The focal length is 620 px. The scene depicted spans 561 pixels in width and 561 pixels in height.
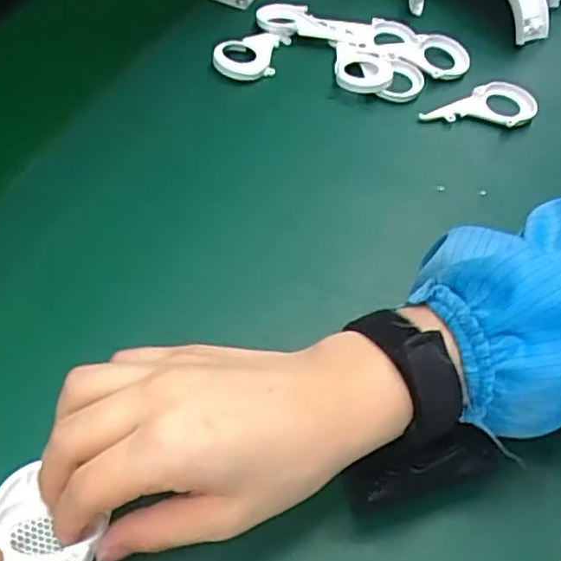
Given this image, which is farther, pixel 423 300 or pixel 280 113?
pixel 280 113

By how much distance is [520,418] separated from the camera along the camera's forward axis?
11.06 inches

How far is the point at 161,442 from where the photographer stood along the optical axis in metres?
0.224

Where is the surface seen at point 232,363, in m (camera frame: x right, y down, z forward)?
(-0.020, 0.035, 0.264)

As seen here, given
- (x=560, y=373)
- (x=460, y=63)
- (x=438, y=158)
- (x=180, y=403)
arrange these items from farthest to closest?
(x=460, y=63)
(x=438, y=158)
(x=560, y=373)
(x=180, y=403)

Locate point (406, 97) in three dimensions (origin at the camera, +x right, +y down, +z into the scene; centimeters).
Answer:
(10.3, -14.9, 50.6)

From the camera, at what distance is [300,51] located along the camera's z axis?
0.520 meters

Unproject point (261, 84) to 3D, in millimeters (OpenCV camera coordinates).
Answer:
(-15, -158, 500)

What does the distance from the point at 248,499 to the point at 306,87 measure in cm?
36.2

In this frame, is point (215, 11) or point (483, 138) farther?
point (215, 11)

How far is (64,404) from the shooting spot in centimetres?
25.0

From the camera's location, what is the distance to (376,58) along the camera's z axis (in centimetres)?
51.6

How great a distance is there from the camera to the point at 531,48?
1.878 feet

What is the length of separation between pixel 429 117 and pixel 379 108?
0.040 meters

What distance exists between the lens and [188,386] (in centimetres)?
24.2

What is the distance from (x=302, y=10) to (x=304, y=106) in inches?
3.91

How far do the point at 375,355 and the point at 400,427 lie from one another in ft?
0.104

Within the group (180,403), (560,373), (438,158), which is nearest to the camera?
(180,403)

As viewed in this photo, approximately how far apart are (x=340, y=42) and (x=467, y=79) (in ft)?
0.368

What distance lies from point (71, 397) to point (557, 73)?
22.24 inches

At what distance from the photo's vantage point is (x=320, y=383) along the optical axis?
0.855ft

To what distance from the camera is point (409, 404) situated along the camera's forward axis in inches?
10.28

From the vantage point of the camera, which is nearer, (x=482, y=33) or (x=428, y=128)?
(x=428, y=128)
